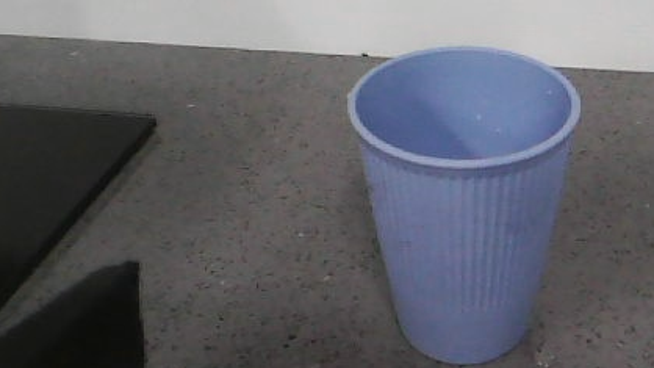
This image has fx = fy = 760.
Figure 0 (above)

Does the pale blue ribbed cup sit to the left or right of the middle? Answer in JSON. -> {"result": "right"}
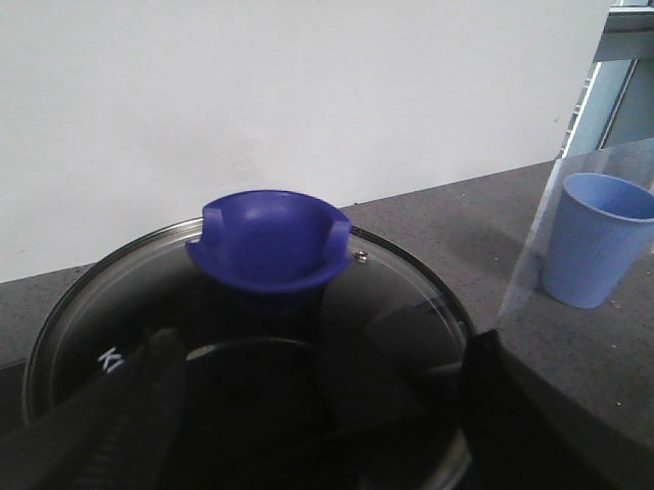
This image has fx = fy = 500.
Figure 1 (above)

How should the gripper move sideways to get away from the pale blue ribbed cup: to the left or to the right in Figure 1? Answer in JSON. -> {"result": "left"}
